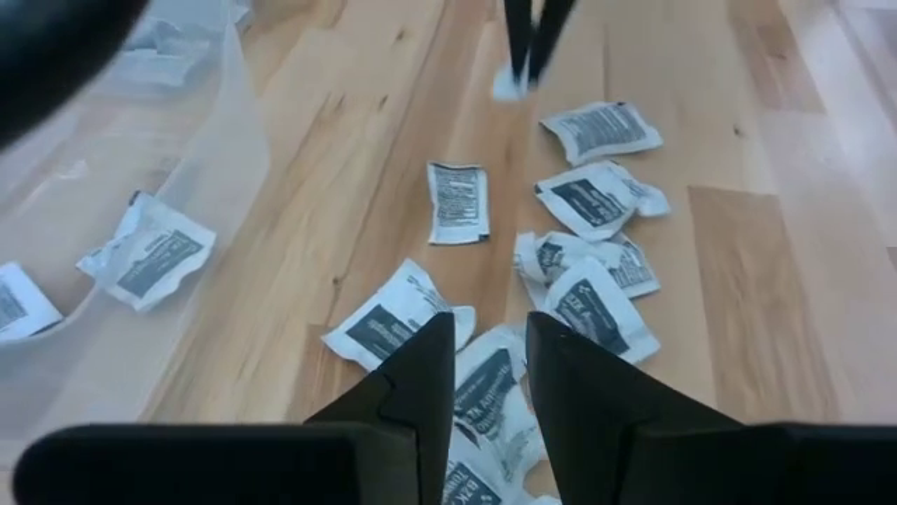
**Question:** Rotate this image 180 degrees: would the small packet at (459, 190) then appear lower than the white packet at (407, 302)? Answer in JSON.
**Answer:** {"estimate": "yes"}

**Question:** Which of the small packet at (459, 190) or the white packet at (407, 302) leaves more empty space between itself and the bottom of the image? Answer in JSON.
**Answer:** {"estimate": "the small packet"}

